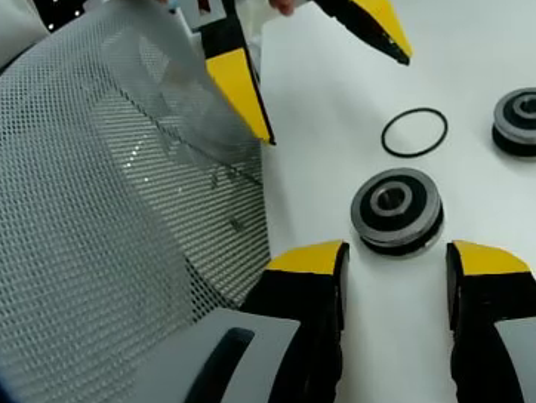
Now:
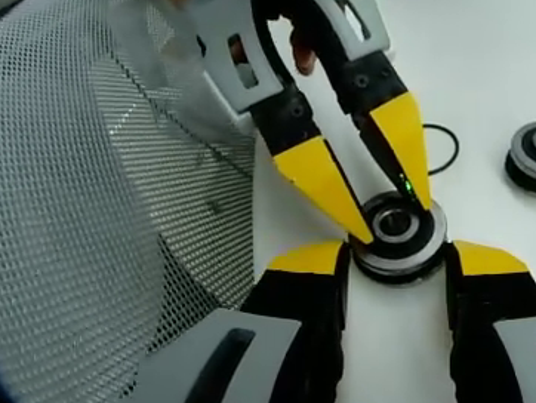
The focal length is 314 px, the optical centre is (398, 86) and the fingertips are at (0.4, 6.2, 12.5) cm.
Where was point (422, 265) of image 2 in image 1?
[419, 234]
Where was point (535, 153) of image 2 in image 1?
[517, 119]
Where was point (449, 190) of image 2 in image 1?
[440, 165]
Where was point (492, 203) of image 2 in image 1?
[482, 173]
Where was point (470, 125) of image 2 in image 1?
[455, 101]
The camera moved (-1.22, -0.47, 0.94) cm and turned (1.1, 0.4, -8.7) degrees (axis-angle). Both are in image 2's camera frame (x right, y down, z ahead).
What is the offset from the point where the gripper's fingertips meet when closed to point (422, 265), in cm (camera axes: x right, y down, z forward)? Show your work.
Match in image 1: (419, 234)
Lens distortion: too large to triangulate
Estimated depth ≈ 10.9 cm
Right of the camera ≈ 1.0 cm
Down from the camera ≈ 7.1 cm
Offset = (right, down, depth) - fingertips = (1.0, 7.1, 10.9) - (0.4, 6.2, 12.5) = (0.6, 0.9, -1.6) cm
Between the fingers? yes
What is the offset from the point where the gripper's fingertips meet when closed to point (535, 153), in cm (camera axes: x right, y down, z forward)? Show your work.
Match in image 1: (517, 119)
Lens distortion: too large to triangulate
Estimated depth ≈ 14.4 cm
Right of the camera ≈ 6.8 cm
Down from the camera ≈ 3.3 cm
Offset = (right, down, depth) - fingertips = (6.8, 3.3, 14.4) - (0.4, 6.2, 12.5) = (6.4, -2.9, 1.9) cm
Between the fingers? no
